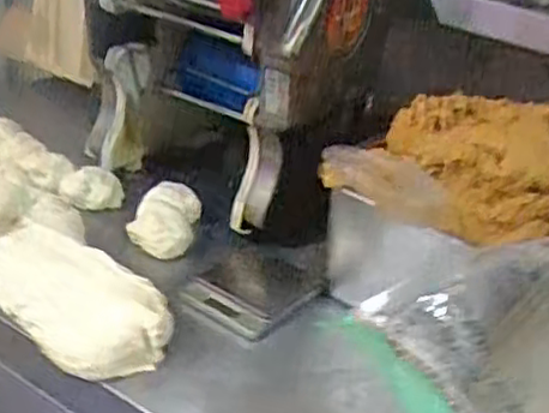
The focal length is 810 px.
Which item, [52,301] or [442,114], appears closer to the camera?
[52,301]

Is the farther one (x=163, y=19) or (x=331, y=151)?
(x=163, y=19)

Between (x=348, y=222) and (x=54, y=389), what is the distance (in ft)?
1.137

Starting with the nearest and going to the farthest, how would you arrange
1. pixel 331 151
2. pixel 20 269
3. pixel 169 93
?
1. pixel 331 151
2. pixel 20 269
3. pixel 169 93

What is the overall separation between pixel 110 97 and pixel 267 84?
0.250 meters

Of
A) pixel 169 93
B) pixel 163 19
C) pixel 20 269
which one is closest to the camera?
pixel 20 269

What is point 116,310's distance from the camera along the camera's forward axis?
2.513 ft

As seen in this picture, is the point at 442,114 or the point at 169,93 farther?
the point at 169,93

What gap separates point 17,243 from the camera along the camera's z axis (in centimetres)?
84.8

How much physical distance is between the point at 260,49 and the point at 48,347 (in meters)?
0.374

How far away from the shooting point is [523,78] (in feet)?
3.456

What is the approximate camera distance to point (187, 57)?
101.1 centimetres

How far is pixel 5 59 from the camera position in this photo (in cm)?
165.6

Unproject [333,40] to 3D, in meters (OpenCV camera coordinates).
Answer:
(0.075, -0.209, 1.008)

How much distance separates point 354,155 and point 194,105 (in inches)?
16.21

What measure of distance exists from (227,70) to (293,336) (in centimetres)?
32.9

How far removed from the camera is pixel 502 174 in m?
0.857

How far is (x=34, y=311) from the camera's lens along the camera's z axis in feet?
2.540

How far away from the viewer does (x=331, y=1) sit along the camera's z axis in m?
0.898

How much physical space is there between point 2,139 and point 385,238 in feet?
1.730

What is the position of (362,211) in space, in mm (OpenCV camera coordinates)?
(94, 6, 864)

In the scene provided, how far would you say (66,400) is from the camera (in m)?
0.788

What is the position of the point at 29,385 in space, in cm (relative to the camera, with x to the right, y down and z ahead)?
(-24.8, 18.1, 82.1)
